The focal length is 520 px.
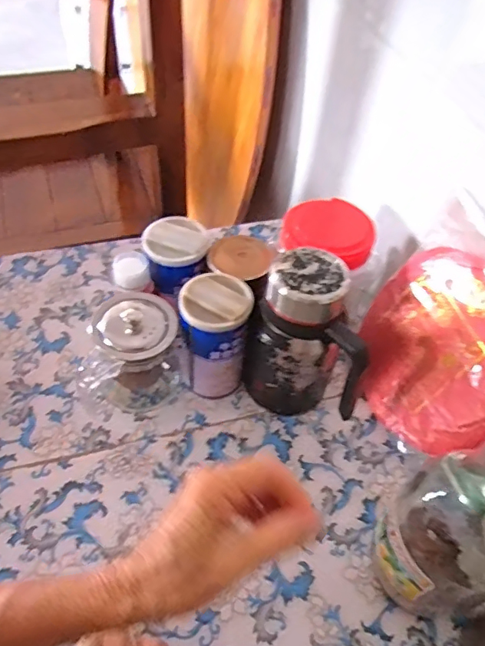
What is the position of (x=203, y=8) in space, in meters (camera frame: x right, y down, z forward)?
(-0.072, -0.581, 0.956)

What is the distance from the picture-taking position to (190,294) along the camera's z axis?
468mm

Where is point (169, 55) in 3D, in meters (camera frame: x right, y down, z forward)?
(-0.093, -0.340, 0.660)

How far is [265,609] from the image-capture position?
42.1 cm

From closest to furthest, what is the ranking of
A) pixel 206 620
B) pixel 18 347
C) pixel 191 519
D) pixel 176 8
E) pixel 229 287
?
pixel 191 519 < pixel 206 620 < pixel 229 287 < pixel 18 347 < pixel 176 8

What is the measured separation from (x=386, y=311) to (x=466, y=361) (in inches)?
4.32

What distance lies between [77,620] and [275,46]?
709 mm

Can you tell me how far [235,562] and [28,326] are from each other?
16.12 inches

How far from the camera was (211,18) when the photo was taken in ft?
3.006

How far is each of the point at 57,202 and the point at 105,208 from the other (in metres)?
0.094

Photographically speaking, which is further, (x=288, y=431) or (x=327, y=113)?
(x=327, y=113)

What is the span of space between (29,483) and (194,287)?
0.233 m

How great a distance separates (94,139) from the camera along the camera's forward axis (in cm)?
71.1

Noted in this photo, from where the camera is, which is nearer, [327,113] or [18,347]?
[18,347]

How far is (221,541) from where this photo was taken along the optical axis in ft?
0.911

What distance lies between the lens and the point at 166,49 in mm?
654

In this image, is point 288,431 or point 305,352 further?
point 288,431

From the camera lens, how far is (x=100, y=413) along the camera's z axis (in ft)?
1.710

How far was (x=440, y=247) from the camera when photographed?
1.586ft

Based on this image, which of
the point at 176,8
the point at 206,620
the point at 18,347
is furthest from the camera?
the point at 176,8

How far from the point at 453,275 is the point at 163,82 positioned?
45.5 cm

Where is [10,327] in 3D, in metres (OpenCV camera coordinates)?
(-0.262, 0.005, 0.586)

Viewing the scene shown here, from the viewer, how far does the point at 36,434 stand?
0.503 metres
